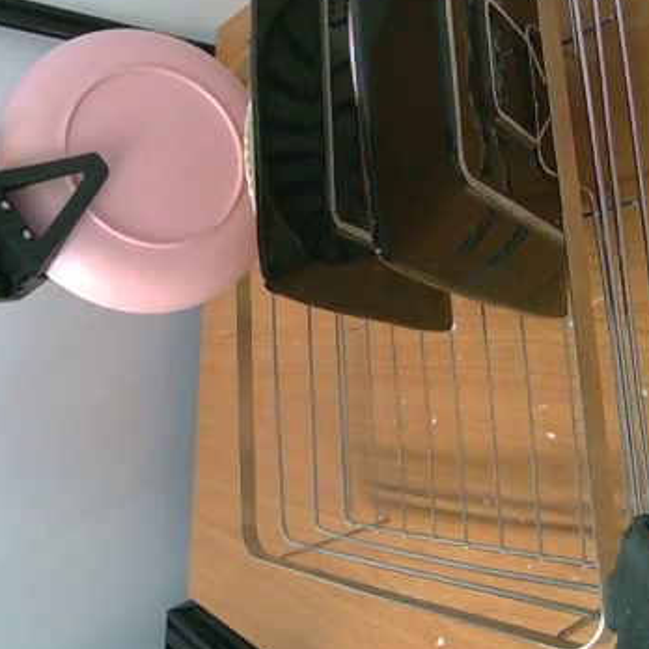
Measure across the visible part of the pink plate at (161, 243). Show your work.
True size ≈ 18.1 cm
Opposite edges: (112, 30), (132, 309)
Size in pixels = √((132 - 112)² + (309 - 30)²) = 280 px
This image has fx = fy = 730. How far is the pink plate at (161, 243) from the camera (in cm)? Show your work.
Depth = focal length · true size / size in pixels = 730 · 18.1 / 280 = 47.2 cm
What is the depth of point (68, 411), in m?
0.890
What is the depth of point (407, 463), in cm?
56.3
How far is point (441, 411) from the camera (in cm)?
53.7
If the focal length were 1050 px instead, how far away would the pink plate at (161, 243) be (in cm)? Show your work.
Depth = focal length · true size / size in pixels = 1050 · 18.1 / 280 = 67.9 cm
